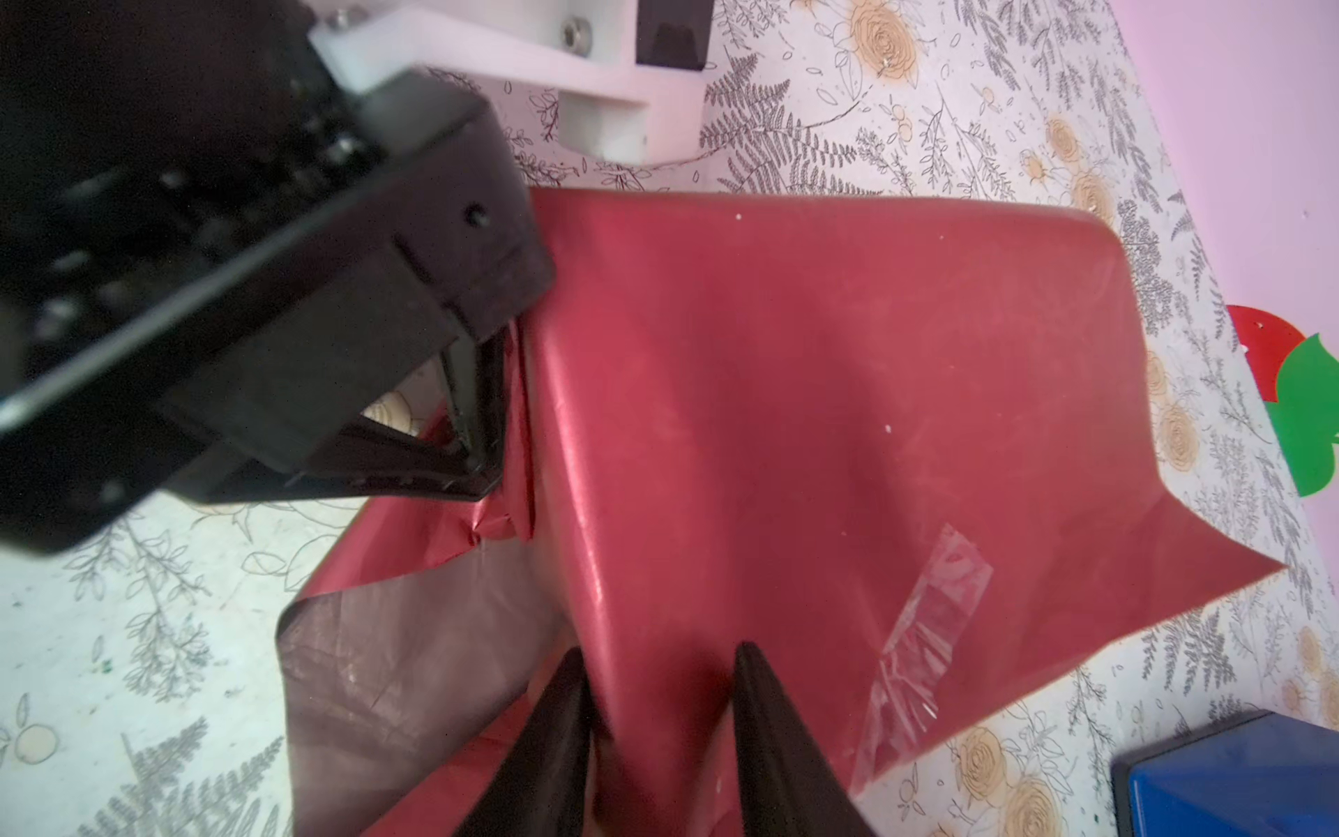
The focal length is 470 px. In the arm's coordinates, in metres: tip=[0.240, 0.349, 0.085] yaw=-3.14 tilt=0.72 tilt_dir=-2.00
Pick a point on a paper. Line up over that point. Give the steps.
Paper: at (834, 398)
Spot straight below the gripper: (656, 675)
Error right in the image: about 0.042 m
Error up in the image: about 0.055 m
Image right, in the arm's axes = (cos(yaw), sin(yaw)) = (cos(-3.14), sin(-3.14)) = (-1.000, -0.002)
Image up, in the arm's axes = (-sin(yaw), cos(yaw)) = (0.002, -1.000)
Move = error right * image right + error up * image up = 0.042 * (-1.000, -0.002) + 0.055 * (0.002, -1.000) = (-0.042, -0.055) m
New position = tip + move = (0.240, 0.349) + (-0.042, -0.055) = (0.198, 0.294) m
Distance to move = sqrt((-0.042)^2 + (-0.055)^2) = 0.069 m
Already lined up (within 0.02 m)? 0.069 >= 0.02, so no
